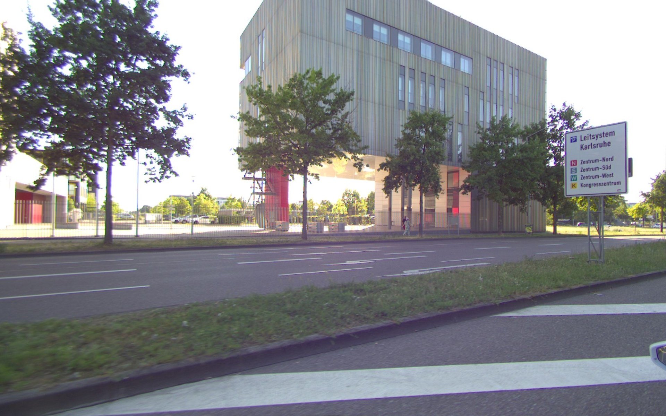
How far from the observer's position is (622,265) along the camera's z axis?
8682 millimetres

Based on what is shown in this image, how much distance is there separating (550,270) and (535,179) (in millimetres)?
30385

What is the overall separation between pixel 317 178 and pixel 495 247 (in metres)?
11.3

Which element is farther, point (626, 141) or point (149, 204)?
point (149, 204)

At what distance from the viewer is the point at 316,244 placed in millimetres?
18616

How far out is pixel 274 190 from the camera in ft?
132

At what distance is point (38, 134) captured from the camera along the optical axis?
579 inches

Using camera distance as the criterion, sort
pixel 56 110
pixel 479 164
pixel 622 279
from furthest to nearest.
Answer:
pixel 479 164, pixel 56 110, pixel 622 279

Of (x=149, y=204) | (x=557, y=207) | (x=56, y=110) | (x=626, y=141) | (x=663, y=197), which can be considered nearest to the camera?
(x=626, y=141)

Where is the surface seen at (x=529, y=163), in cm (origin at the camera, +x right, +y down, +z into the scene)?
(1714, -396, 3015)

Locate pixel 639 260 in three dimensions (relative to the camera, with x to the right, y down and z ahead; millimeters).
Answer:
(9235, 1446, 10366)

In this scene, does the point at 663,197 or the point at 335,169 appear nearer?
the point at 335,169

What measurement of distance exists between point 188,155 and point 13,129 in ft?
23.1

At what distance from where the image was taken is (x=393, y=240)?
22.4m

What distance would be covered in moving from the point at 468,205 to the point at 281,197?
2168cm

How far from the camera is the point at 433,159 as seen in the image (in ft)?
83.5

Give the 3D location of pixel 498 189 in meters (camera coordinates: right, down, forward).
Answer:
(14.95, -1.89, 31.24)

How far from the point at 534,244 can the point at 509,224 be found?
2765 centimetres

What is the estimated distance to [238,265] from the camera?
1015 cm

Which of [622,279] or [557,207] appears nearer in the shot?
[622,279]

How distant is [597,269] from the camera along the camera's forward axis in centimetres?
830

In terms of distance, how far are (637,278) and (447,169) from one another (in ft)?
115

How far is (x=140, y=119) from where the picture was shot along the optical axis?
18.1 m
